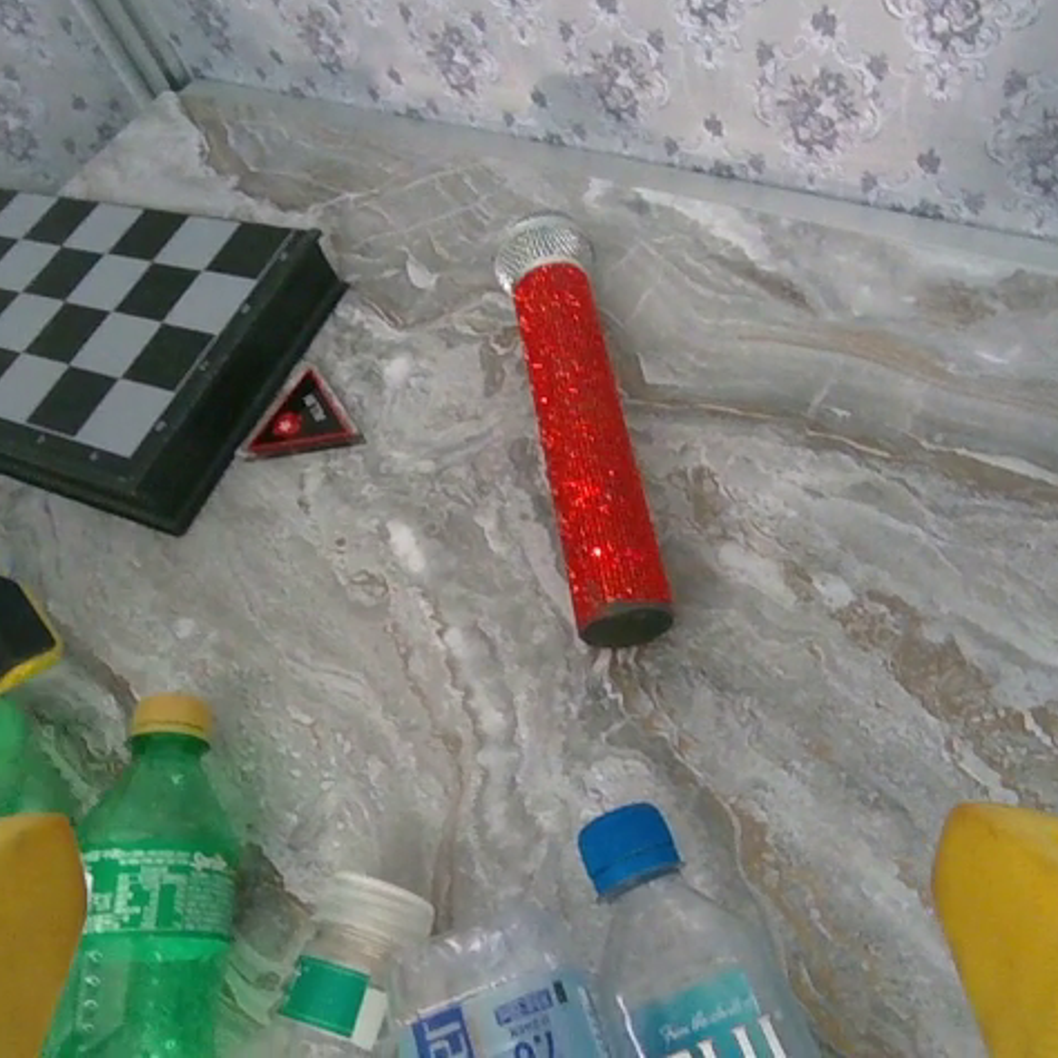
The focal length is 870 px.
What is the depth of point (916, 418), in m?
0.377
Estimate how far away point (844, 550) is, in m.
0.355
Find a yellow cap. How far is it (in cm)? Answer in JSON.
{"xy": [164, 713], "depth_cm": 34.3}
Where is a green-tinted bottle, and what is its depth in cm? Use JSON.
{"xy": [157, 840], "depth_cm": 30.3}
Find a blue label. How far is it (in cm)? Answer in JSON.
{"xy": [534, 1014], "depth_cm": 24.6}
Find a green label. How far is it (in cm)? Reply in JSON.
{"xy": [143, 889], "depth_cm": 29.3}
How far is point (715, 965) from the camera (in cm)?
24.5
